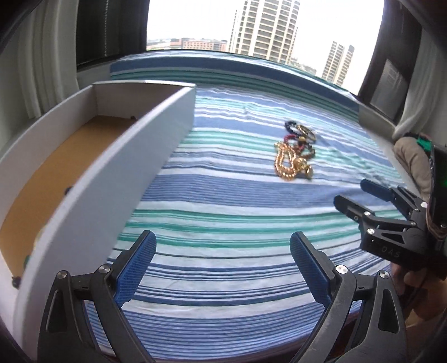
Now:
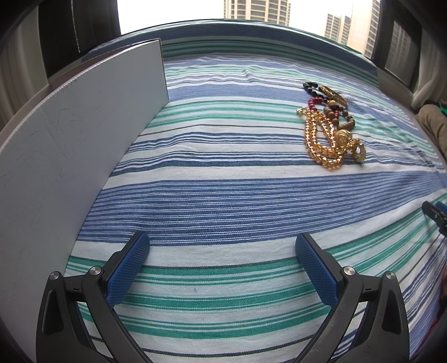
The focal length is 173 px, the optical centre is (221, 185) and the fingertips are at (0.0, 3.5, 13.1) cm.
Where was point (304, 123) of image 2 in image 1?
[276, 153]
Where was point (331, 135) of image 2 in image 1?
[292, 161]
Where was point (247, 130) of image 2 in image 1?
[241, 154]
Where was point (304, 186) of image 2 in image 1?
[268, 186]
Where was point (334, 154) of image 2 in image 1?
[291, 172]
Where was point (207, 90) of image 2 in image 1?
[218, 123]
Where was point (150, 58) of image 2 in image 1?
[188, 101]
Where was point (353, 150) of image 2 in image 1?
[305, 171]
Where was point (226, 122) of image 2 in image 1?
[230, 148]
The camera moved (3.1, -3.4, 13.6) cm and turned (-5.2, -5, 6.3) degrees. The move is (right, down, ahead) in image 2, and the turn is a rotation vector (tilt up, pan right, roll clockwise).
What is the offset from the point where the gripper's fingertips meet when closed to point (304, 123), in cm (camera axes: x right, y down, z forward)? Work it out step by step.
Match in image 1: (276, 153)
Lens distortion: too large to triangulate
Depth: about 19.6 cm
Right of the camera: about 10.7 cm
Down from the camera: about -7.9 cm
Offset = (right, down, depth) - fingertips = (10.7, -7.9, 19.6) - (0.0, 3.5, 13.1) = (10.7, -11.4, 6.5) cm
Between the fingers? no
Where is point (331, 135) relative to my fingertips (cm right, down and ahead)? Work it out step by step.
Match in image 1: (292, 161)
Lens distortion: too large to triangulate
Depth: about 16.8 cm
Right of the camera: about 13.0 cm
Down from the camera: about -5.9 cm
Offset = (right, down, depth) - fingertips = (13.0, -5.9, 16.8) - (0.0, 3.5, 13.1) = (13.0, -9.4, 3.7) cm
Between the fingers? no
